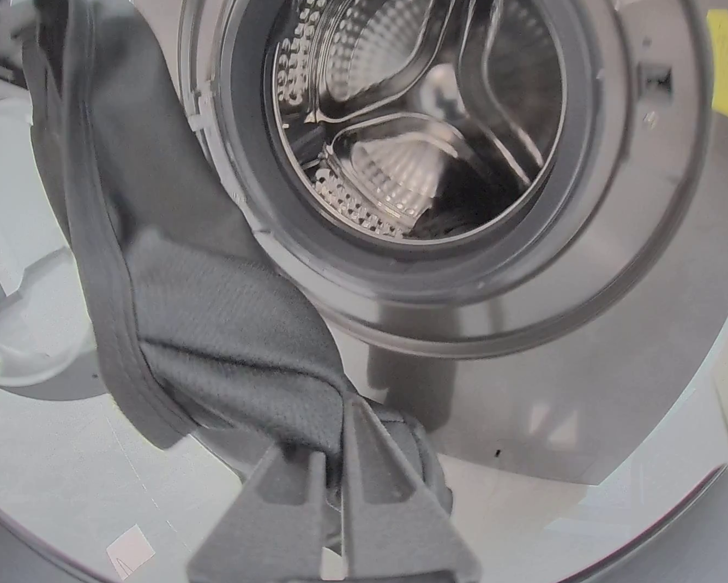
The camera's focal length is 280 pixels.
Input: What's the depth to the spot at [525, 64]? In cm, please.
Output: 30.0
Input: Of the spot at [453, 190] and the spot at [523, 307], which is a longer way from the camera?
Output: spot at [453, 190]
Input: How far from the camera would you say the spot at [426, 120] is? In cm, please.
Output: 41.0
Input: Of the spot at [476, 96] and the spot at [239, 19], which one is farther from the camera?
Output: spot at [476, 96]
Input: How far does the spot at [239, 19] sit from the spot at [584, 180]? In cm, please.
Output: 29.5
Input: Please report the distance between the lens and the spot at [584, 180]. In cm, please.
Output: 14.2
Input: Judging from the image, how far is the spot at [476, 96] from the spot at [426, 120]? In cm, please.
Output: 9.0
